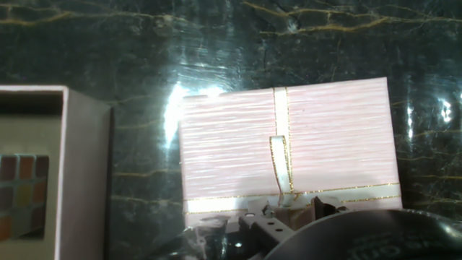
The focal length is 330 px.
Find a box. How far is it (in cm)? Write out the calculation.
Location: (333, 115)
Edges: (181, 159), (393, 142)
Apparent size = √((393 − 181)² + (159 − 142)²) = 213 px
Real size ≈ 15.0 cm
Distance = focal length × real size / apparent size = 330 × 15.0 / 213 = 23.2 cm
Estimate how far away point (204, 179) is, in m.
0.226
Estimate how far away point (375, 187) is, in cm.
22.7
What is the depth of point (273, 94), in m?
0.229
